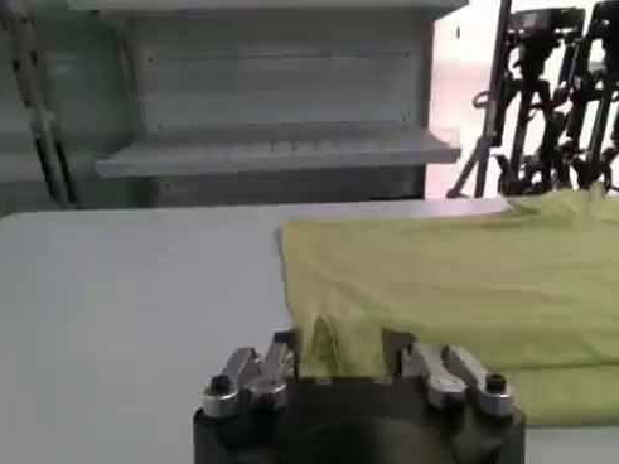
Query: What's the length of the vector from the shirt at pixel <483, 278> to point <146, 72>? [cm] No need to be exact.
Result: 123
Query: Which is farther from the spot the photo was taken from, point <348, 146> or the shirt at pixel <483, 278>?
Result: point <348, 146>
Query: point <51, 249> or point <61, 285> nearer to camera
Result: point <61, 285>
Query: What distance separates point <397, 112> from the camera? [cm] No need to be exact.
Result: 135
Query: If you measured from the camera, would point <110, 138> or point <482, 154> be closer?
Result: point <482, 154>
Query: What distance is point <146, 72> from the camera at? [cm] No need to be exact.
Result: 127
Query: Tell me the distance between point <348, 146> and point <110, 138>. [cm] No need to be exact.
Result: 64
